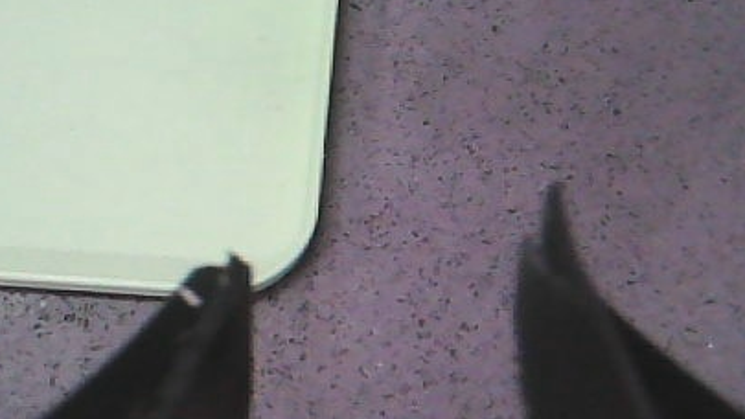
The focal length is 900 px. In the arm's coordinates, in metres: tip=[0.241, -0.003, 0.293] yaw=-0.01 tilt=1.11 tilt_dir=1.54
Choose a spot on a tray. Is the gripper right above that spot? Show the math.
Tray: at (56, 30)
Going straight down, the gripper lands: below the picture
Error right in the picture ≈ -0.129 m
Error up in the picture ≈ 0.228 m
Picture right, in the arm's axes = (cos(yaw), sin(yaw)) = (cos(-0.01), sin(-0.01)) = (1.000, -0.010)
Picture up, in the arm's axes = (-sin(yaw), cos(yaw)) = (0.010, 1.000)
Move = error right · picture right + error up · picture up = -0.129 · (1.000, -0.010) + 0.228 · (0.010, 1.000) = (-0.127, 0.229) m
Goal = tip + move = (0.241, -0.003) + (-0.127, 0.229) = (0.114, 0.226) m
Length of the move = √((-0.127)² + 0.229²) = 0.262 m
Lined up (within 0.02 m)? 0.262 ≥ 0.02, so no
